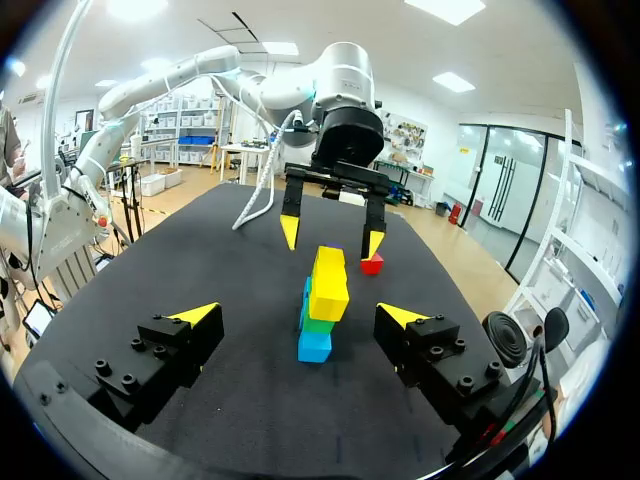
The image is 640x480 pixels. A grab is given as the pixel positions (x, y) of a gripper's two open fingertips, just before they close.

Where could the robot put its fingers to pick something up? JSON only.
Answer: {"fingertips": [[297, 287], [348, 291]]}

